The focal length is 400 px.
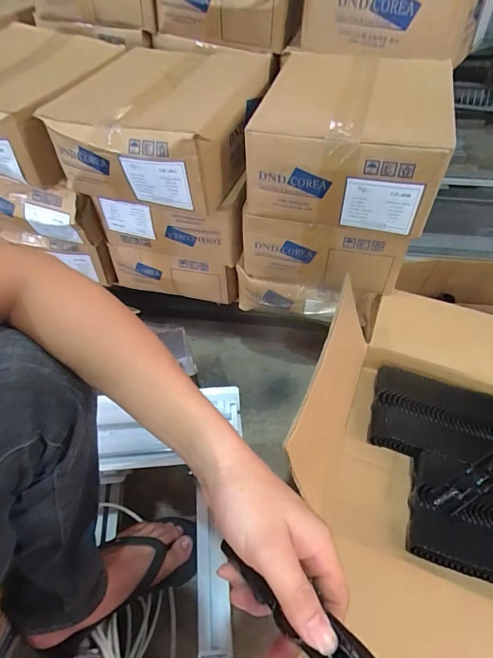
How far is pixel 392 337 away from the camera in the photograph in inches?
25.31

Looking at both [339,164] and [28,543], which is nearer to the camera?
[28,543]

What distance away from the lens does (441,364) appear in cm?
62.6

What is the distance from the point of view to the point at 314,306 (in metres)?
0.753

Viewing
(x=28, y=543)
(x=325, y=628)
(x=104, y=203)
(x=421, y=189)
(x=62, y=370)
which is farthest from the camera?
(x=104, y=203)

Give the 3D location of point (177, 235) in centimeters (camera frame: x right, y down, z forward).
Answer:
(-12.8, -17.3, 73.4)

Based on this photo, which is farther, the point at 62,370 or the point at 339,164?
the point at 339,164

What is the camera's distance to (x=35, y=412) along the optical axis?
0.319m

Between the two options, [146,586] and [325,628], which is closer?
[325,628]

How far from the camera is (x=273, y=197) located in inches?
23.82

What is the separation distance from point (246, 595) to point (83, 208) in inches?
27.50

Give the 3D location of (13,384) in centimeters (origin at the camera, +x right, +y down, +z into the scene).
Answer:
(-17.9, 4.3, 30.4)

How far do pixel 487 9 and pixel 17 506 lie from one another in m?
1.090

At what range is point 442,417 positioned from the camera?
0.582 m

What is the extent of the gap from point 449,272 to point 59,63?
0.964 m

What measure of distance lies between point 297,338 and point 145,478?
475 mm

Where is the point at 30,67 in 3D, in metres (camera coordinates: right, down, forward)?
(-0.490, -0.593, 0.899)

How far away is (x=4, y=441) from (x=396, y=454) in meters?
0.490

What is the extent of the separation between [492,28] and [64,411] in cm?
246.2

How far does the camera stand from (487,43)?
76.24 inches

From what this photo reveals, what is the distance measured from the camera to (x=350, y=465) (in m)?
0.562

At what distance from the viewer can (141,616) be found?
58.2 cm

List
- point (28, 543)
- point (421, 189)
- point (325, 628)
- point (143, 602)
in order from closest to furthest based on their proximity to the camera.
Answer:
point (325, 628) → point (28, 543) → point (421, 189) → point (143, 602)
